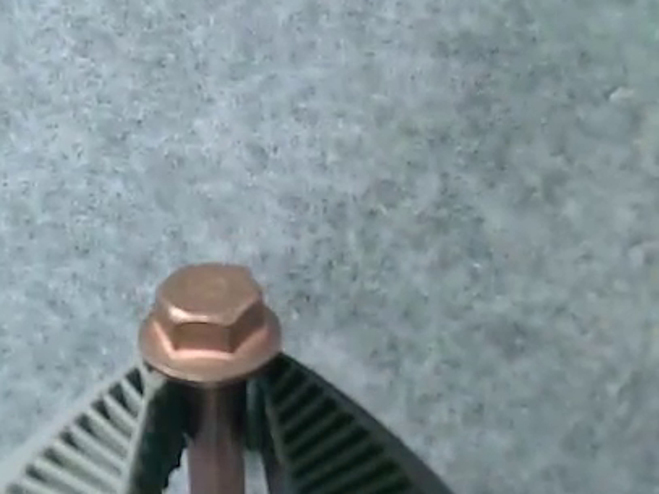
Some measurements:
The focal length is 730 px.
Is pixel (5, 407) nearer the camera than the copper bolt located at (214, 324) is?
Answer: No.
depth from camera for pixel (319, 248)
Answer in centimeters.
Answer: About 17.2 cm.
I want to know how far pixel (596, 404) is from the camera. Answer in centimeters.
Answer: About 17.2 cm.
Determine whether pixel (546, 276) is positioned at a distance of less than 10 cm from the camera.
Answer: No.
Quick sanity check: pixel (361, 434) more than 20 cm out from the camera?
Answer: No.
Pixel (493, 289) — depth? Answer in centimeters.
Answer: About 17.6 cm.
